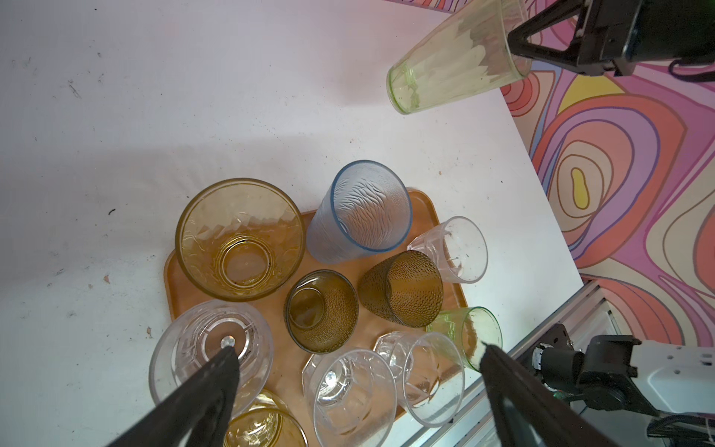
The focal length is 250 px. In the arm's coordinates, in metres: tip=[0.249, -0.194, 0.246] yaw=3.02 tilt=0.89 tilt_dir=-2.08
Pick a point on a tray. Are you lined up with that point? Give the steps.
Tray: pixel (184, 295)
Where the gripper would land if lowered vertically: (272, 329)
Gap right in the image ≈ -0.092 m
Gap up in the image ≈ 0.033 m
Image right, in the arm's axes = (cos(yaw), sin(yaw)) = (cos(3.02), sin(3.02)) = (-0.993, 0.121)
Image up, in the arm's axes = (-sin(yaw), cos(yaw)) = (-0.121, -0.993)
Move = gap right * image right + gap up * image up = -0.092 * (-0.993, 0.121) + 0.033 * (-0.121, -0.993) = (0.087, -0.044) m
Goal = tip + move = (0.249, -0.194) + (0.087, -0.044) = (0.336, -0.238) m
Distance to move = sqrt(0.087^2 + (-0.044)^2) = 0.097 m
Lined up (within 0.02 m)? 0.097 >= 0.02, so no
